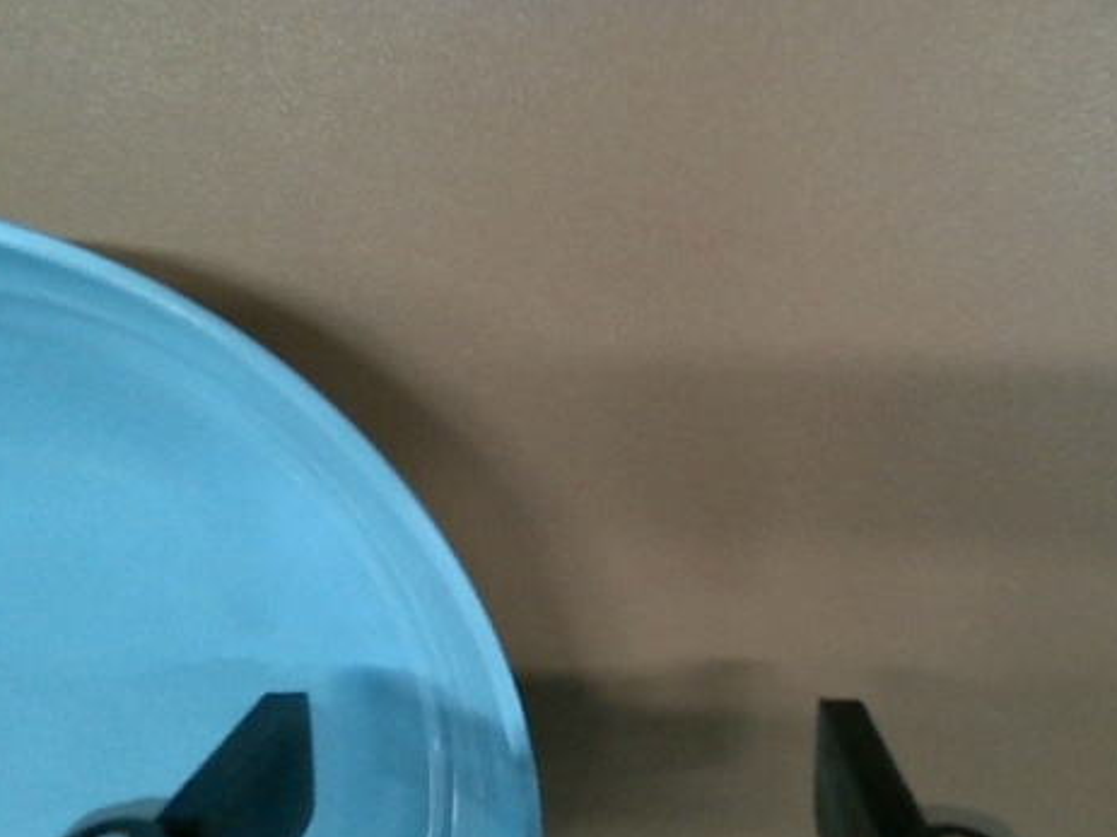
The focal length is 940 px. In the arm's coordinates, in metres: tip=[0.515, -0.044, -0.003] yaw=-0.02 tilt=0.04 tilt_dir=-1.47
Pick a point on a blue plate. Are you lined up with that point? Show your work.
Blue plate: pixel (126, 534)
Spot straight below the gripper: (572, 715)
Gap right in the image ≈ -0.075 m
Gap up in the image ≈ 0.037 m
Image right, in the arm's axes = (cos(yaw), sin(yaw)) = (cos(-0.02), sin(-0.02)) = (1.000, -0.020)
Image up, in the arm's axes = (-sin(yaw), cos(yaw)) = (0.020, 1.000)
Move = gap right × image right + gap up × image up = -0.075 × (1.000, -0.020) + 0.037 × (0.020, 1.000) = (-0.074, 0.038) m
New position = tip + move = (0.515, -0.044) + (-0.074, 0.038) = (0.441, -0.006) m
Length of the move = √((-0.074)² + 0.038²) = 0.083 m
Lined up (within 0.02 m)? 0.083 ≥ 0.02, so no
